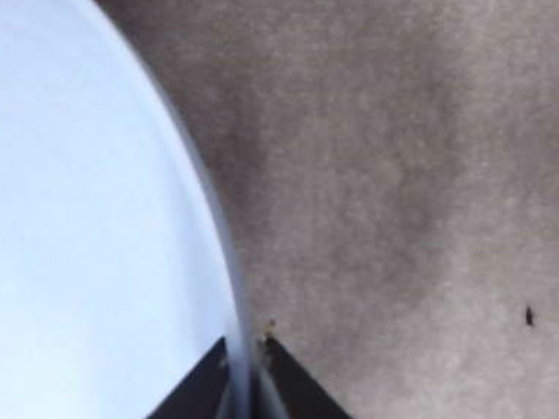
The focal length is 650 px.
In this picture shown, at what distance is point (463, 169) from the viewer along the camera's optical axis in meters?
0.201

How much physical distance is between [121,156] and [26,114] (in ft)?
0.103

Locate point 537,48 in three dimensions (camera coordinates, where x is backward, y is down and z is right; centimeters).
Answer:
(-19.6, -4.6, 7.4)

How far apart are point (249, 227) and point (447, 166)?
6.6 cm

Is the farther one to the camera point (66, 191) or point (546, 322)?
point (546, 322)

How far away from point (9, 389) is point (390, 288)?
118 millimetres

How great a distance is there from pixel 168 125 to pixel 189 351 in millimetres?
60

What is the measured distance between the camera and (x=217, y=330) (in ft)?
0.476

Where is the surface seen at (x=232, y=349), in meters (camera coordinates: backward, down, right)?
(-0.115, 0.025, -0.008)

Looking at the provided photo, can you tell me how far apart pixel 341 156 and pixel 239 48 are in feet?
0.171

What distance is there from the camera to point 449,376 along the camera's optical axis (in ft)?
0.654

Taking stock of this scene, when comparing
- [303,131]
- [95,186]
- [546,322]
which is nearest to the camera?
[95,186]

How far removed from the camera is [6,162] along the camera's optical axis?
17.4cm

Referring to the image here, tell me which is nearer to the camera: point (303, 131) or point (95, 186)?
point (95, 186)

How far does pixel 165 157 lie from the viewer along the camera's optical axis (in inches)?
5.70

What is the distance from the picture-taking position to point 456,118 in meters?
0.202

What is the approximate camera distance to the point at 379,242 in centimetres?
20.8

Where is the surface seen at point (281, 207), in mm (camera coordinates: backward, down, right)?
(-218, -1, 1)

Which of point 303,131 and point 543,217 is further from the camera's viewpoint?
point 303,131

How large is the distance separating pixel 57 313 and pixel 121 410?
1.28 inches

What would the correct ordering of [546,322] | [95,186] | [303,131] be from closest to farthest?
[95,186], [546,322], [303,131]

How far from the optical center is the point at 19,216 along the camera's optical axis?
0.177 metres

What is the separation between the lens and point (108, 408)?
0.169 metres
